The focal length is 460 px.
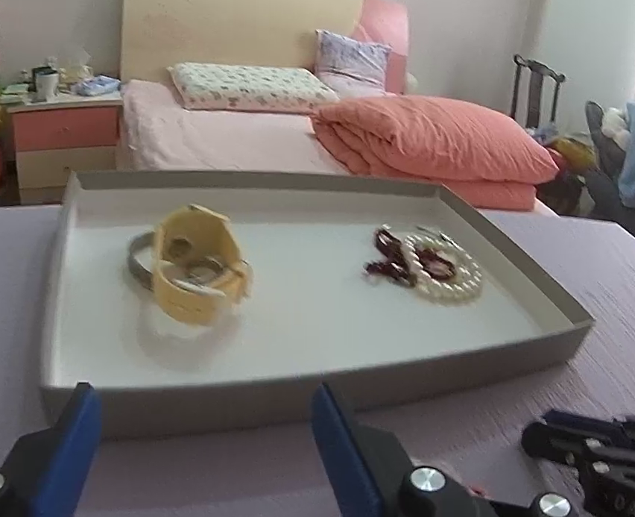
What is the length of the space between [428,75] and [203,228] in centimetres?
266.4

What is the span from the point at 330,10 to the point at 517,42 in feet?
5.043

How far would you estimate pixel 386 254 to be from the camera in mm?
345

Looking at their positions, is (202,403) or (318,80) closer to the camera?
(202,403)

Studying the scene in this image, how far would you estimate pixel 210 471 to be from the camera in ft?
0.540

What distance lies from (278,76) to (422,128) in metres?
0.928

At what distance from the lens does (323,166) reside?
136.8 cm

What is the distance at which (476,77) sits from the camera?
2737 mm

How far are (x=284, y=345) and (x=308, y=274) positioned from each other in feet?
0.233

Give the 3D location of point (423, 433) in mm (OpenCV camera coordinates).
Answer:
(55, 83, 208)

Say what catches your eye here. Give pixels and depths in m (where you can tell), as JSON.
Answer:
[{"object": "metal bangle", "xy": [137, 264]}, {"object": "grey cardboard tray", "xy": [210, 413], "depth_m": 0.170}]

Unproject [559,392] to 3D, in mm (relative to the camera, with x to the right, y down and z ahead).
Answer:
(161, 81, 258)

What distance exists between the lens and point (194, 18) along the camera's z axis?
1.799 meters

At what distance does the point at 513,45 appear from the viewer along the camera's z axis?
2.735 meters

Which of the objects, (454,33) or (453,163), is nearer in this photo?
(453,163)

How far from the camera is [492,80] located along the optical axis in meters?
2.809

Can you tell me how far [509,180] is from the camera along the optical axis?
4.501 ft

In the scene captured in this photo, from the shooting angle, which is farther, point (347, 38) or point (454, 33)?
point (454, 33)
